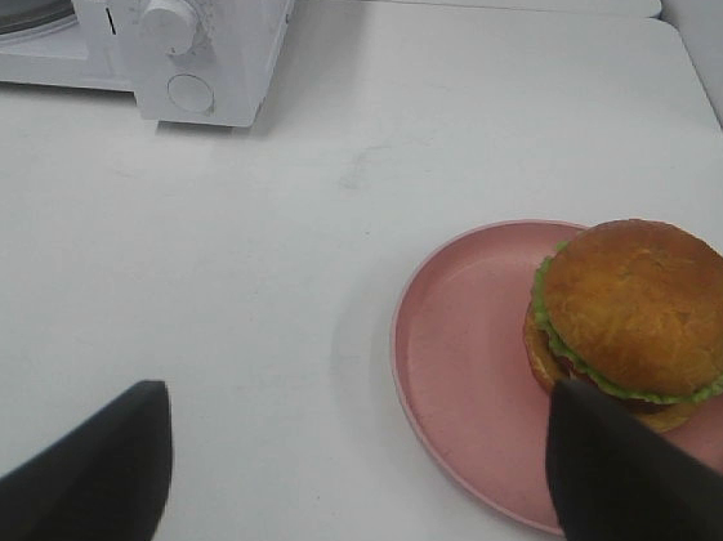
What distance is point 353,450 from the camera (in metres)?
0.36

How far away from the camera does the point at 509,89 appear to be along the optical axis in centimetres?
58.1

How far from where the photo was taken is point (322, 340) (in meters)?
0.41

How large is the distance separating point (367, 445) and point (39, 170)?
0.34m

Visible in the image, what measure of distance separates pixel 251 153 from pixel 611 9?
1.372 feet

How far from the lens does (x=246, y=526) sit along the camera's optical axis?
1.110ft

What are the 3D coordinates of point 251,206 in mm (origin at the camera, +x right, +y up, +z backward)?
(-83, 48, -483)

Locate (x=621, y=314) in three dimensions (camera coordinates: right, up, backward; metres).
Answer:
(0.125, -0.021, -0.310)

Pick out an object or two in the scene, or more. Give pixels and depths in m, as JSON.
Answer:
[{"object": "pink plate", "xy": [459, 361], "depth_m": 0.392}, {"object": "table", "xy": [374, 141], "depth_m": 0.533}]

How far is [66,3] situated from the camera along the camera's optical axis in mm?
531

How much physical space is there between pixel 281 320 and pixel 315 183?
130 millimetres

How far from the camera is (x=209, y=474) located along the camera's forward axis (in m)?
0.35

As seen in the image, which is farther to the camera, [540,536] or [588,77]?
[588,77]

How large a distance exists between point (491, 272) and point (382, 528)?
180mm

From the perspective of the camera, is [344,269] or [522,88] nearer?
[344,269]

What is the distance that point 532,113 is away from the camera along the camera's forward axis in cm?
56.1

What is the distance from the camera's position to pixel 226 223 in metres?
0.47

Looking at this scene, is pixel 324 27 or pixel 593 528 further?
pixel 324 27
